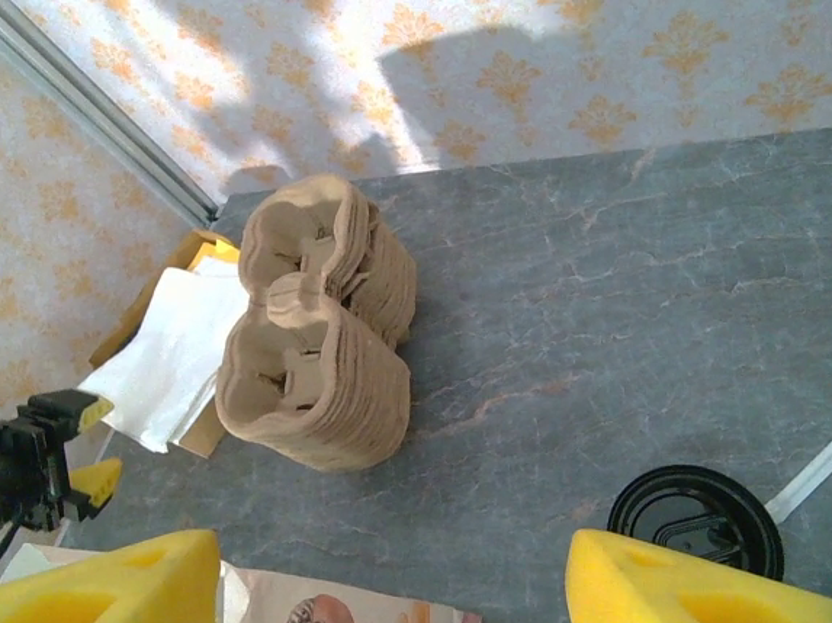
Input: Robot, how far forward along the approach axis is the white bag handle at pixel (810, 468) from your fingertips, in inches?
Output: Looks like 8.5 in.
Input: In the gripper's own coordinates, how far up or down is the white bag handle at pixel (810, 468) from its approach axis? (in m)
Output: The TCP, moving up or down in gripper coordinates to center on the white bag handle at pixel (810, 468), needs to go 0.152 m down.
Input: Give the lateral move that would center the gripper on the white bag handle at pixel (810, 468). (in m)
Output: Roughly 0.263 m right for the white bag handle at pixel (810, 468).
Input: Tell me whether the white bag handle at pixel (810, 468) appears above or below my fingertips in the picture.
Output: The white bag handle at pixel (810, 468) appears above the fingertips in the picture.
